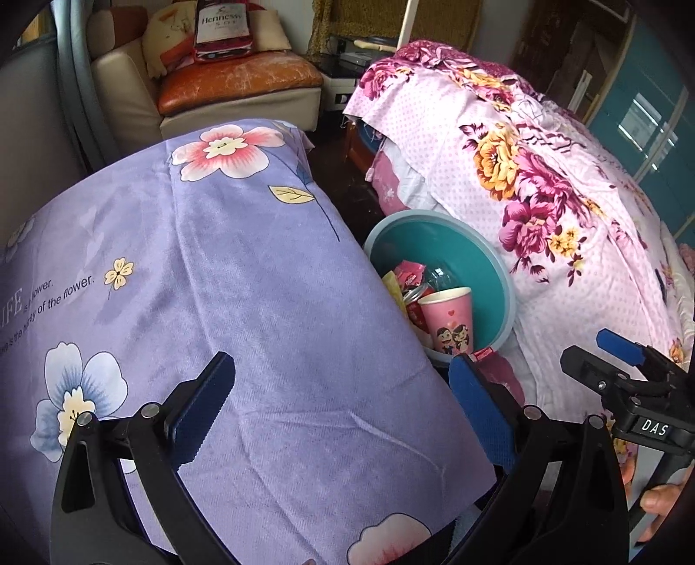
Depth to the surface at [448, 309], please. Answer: About 31 centimeters from the camera.
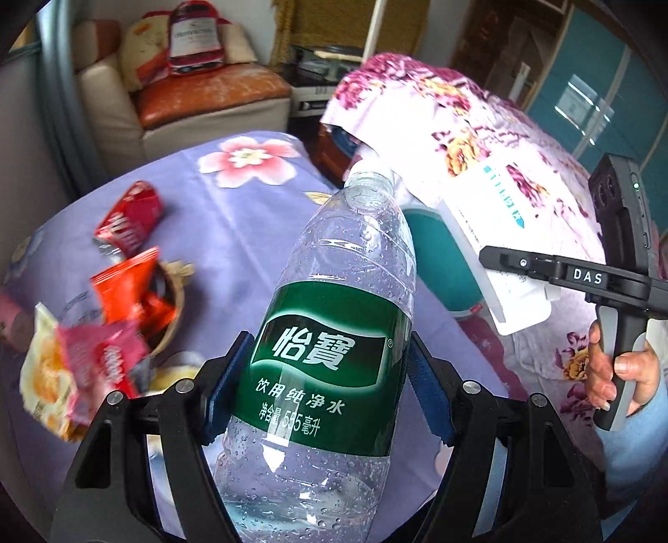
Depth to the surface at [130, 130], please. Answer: About 60 centimeters from the camera.
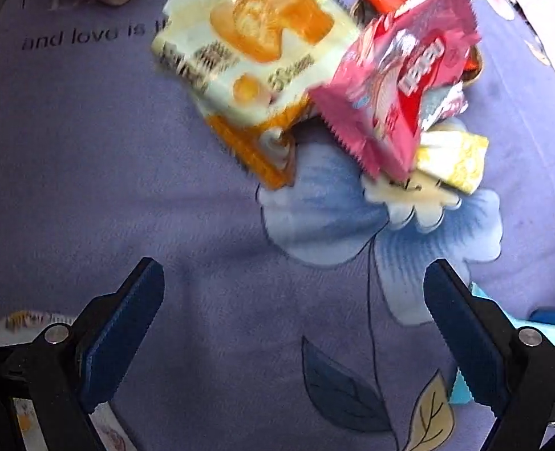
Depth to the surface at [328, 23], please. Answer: About 16 centimeters from the camera.
